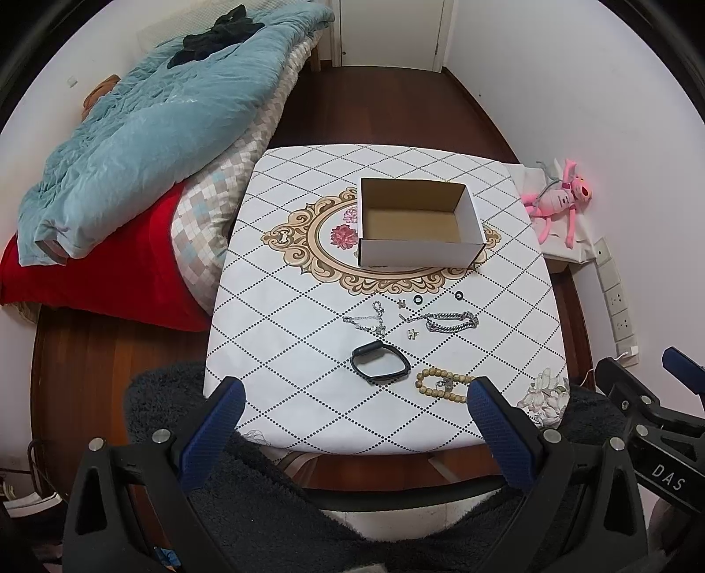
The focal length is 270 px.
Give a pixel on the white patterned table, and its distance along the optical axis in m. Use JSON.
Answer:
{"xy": [282, 308], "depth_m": 0.370}

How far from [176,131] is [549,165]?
4.031 ft

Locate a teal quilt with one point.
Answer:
(146, 118)

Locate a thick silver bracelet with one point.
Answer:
(451, 321)

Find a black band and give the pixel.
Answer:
(380, 362)

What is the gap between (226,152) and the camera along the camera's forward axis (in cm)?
48.0

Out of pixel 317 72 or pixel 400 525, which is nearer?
pixel 400 525

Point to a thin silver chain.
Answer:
(370,319)

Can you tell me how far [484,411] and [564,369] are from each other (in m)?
0.380

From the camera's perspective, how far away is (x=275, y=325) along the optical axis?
0.361 metres

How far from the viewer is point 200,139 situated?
1.265 ft

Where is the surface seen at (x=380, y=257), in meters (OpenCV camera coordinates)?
(0.036, -0.059, 0.375)

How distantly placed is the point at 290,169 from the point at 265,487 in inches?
20.76

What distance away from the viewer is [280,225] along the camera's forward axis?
0.426 m

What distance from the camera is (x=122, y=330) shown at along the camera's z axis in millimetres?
794

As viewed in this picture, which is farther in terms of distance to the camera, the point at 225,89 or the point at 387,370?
the point at 225,89

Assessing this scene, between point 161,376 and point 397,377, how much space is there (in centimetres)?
32.3

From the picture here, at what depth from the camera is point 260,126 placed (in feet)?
1.828

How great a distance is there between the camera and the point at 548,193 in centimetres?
71.8

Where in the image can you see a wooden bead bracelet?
(443, 386)

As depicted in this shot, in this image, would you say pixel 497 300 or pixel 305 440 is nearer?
pixel 305 440

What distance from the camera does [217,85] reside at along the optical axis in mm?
407

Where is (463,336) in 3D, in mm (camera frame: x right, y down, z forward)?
(153, 53, 356)
